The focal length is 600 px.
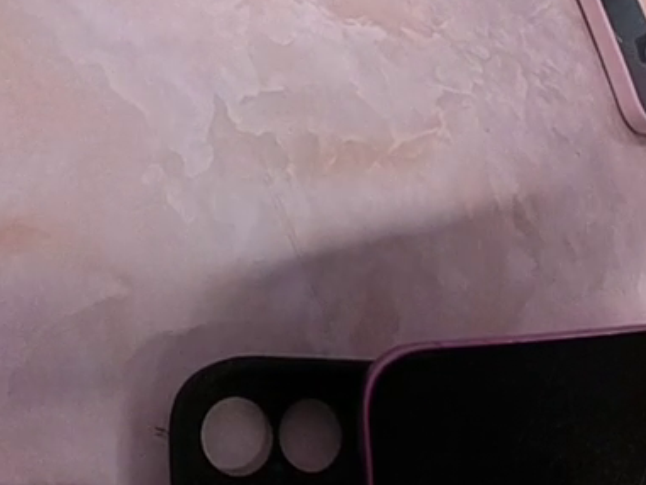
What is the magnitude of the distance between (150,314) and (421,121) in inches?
4.18

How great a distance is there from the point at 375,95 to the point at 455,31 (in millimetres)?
59

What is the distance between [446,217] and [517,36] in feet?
0.362

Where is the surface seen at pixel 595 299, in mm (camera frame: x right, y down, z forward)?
(105, 22, 214)

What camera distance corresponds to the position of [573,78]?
0.256 metres

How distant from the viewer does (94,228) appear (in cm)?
11.7

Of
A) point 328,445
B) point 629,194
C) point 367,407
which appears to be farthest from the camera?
point 629,194

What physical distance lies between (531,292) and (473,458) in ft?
0.320

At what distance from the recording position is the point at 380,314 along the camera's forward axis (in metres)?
0.153

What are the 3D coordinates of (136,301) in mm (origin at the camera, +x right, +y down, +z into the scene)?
(-38, 12, 118)

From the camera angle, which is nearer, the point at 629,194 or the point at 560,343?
the point at 560,343

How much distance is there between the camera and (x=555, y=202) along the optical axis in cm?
21.6

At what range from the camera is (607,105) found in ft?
0.892

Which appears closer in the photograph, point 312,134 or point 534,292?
point 312,134

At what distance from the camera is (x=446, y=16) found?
0.690ft

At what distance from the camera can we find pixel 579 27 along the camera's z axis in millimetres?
280

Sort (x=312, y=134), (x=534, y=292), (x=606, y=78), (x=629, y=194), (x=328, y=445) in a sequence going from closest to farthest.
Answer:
1. (x=328, y=445)
2. (x=312, y=134)
3. (x=534, y=292)
4. (x=629, y=194)
5. (x=606, y=78)

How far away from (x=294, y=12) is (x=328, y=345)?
0.095 m

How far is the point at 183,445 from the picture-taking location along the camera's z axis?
0.112m

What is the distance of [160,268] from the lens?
12.3cm

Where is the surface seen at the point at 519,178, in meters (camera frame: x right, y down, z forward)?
(0.070, -0.023, 0.205)

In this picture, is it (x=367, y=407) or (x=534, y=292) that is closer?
(x=367, y=407)

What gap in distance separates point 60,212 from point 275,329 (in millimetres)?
54
